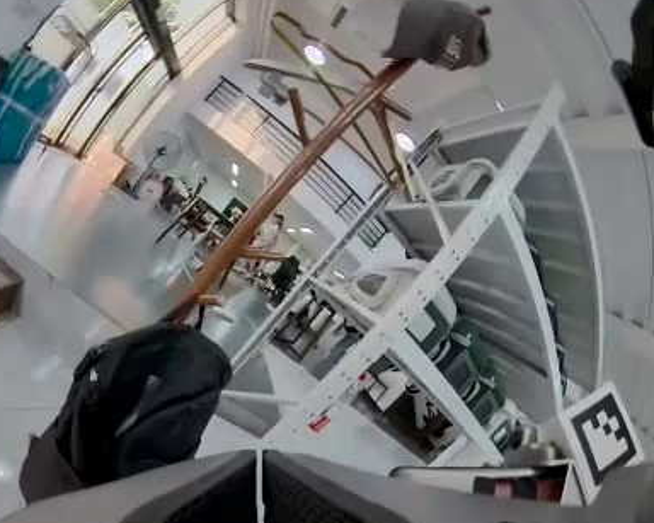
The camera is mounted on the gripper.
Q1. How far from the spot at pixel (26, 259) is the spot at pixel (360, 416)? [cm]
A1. 185.8 centimeters

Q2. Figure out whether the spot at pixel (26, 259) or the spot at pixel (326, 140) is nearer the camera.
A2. The spot at pixel (326, 140)

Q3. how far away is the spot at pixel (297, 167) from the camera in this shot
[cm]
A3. 44.2 centimeters

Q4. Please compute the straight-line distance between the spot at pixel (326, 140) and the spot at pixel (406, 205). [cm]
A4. 65.3 centimeters

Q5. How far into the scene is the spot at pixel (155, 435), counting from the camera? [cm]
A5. 30.0 centimeters

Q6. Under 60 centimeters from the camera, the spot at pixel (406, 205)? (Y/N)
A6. N

